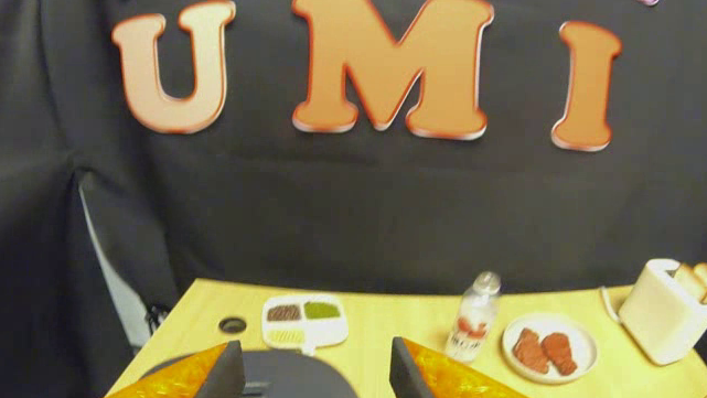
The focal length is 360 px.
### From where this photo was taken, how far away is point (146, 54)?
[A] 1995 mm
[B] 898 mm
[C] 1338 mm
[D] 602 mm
[D]

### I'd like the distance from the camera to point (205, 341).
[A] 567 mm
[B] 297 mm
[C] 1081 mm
[A]

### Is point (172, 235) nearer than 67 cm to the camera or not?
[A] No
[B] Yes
[A]

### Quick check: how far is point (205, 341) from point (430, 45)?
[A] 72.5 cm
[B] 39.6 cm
[A]

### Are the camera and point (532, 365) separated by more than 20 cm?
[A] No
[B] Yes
[B]

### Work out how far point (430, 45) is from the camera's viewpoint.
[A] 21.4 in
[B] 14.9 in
[A]

